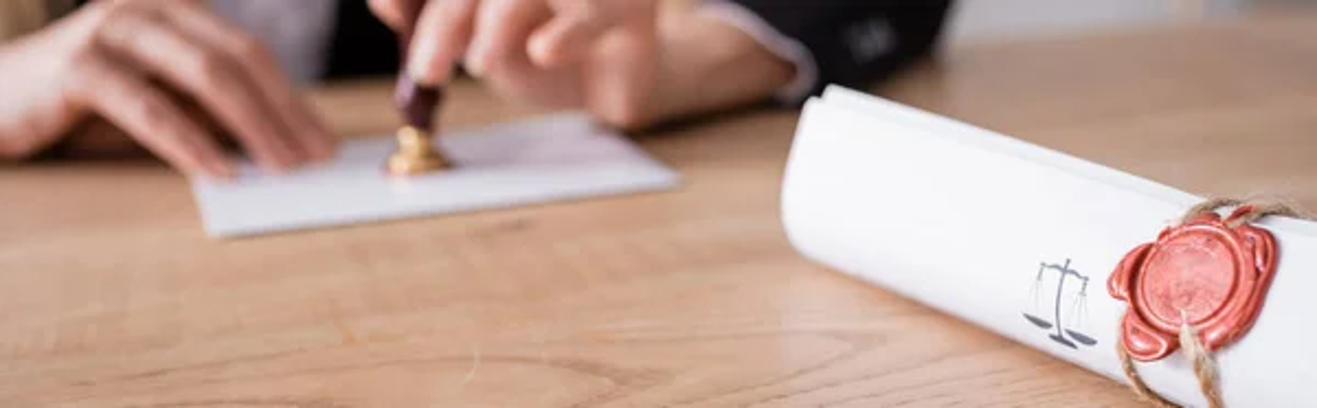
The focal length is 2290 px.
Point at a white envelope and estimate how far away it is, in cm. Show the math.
Pixel: (457, 189)
Edge pixels: (203, 207), (672, 172)
Apparent span = √((672 - 203)² + (207 - 172)²) = 470 px
Actual span ≈ 21.0 cm
Depth = focal length × actual span / apparent span = 2290 × 21.0 / 470 = 102.3 cm
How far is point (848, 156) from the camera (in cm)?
79.0
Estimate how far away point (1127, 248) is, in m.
0.711
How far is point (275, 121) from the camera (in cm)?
108.0
